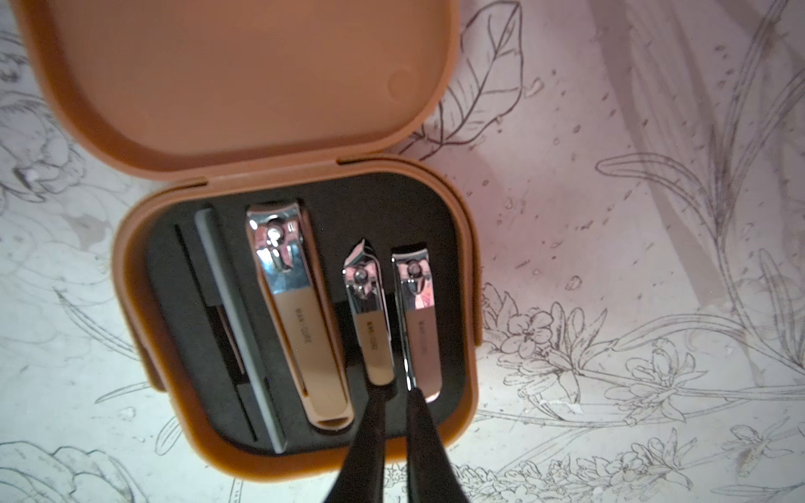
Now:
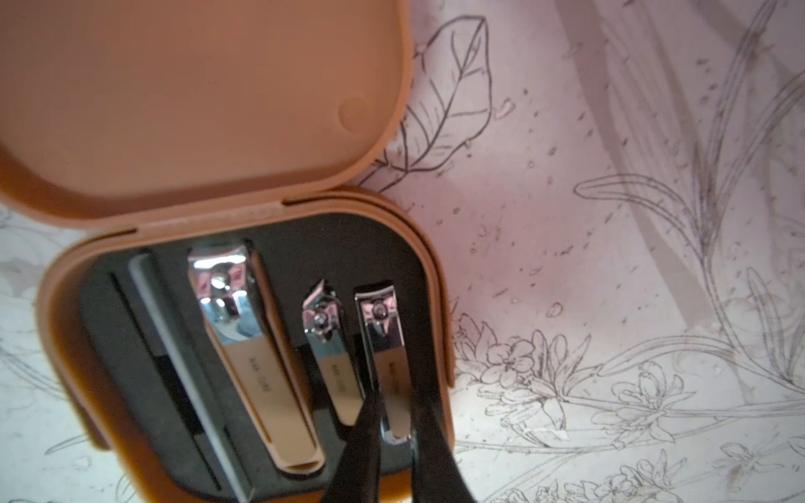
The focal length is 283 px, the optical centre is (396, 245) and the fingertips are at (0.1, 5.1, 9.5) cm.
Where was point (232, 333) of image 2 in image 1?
[283, 283]
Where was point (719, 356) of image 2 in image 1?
[730, 335]
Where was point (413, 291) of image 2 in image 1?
[446, 254]
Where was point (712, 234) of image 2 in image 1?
[726, 215]
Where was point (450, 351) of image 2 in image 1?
[478, 312]
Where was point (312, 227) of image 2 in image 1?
[359, 186]
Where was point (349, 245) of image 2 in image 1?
[391, 205]
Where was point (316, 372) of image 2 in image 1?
[352, 329]
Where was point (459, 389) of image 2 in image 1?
[480, 357]
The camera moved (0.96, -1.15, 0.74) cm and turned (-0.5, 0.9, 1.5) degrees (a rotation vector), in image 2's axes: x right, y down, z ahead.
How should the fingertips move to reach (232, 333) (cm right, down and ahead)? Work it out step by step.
Same point in image 1: (283, 283)
Lens distortion: small
Without the rotation = (283, 283) rotated by (0.5, -0.9, -1.5) degrees = (279, 284)
Parallax in y = 284 - 333 = -49 px
Pixels from centre = 284 - 245 = 39 px
Depth = (focal length · move down - pixels from centre · move ahead) / parallax = (283 · (-1.15) - 39 · 0.74) / (-49) = (-325.45 - 28.86) / (-49) = -354.31 / (-49) = 7.2 cm
Right of the camera = (x - centre x) · depth / focal length = (232 - 396) · 7.2 / 283 = -4.2 cm
Down from the camera = (y - centre y) · depth / focal length = (333 - 245) · 7.2 / 283 = 2.2 cm
Offset = (right, down, depth) - fingertips = (-4.2, 2.2, 7.2) - (0.1, 5.1, 9.5) = (-4.3, -2.9, -2.3) cm
Would the fingertips close on that exact spot? no
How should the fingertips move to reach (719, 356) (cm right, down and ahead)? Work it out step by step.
Same point in image 1: (730, 335)
Lens distortion: small
Without the rotation = (730, 335) rotated by (0.5, -0.9, -1.5) degrees = (721, 322)
Parallax in y = 322 - 356 = -34 px
Pixels from centre = 322 - 245 = 77 px
Depth = (focal length · move down - pixels from centre · move ahead) / parallax = (283 · (-1.15) - 77 · 0.74) / (-34) = (-325.45 - 56.98) / (-34) = -382.43 / (-34) = 11.2 cm
Right of the camera ≈ 12.9 cm
Down from the camera ≈ 4.1 cm
Offset = (right, down, depth) - fingertips = (12.9, 4.1, 11.2) - (0.1, 5.1, 9.5) = (12.8, -1.0, 1.7) cm
Would the fingertips close on that exact spot? no
